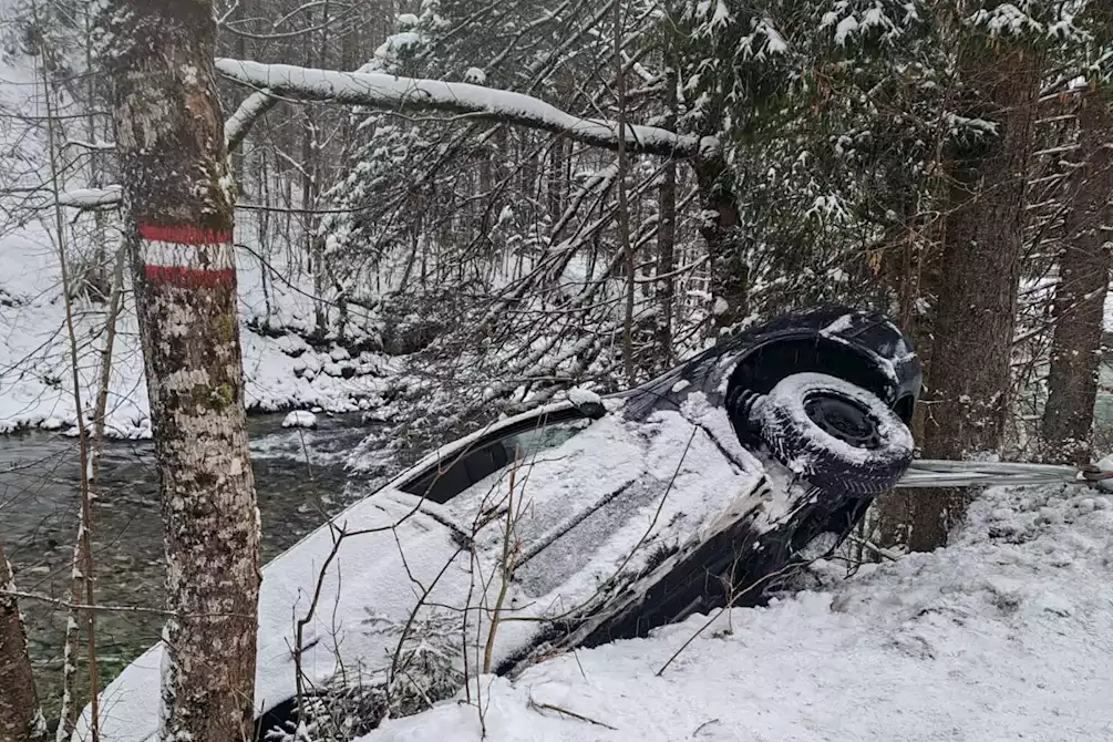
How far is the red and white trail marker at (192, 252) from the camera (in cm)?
215.8
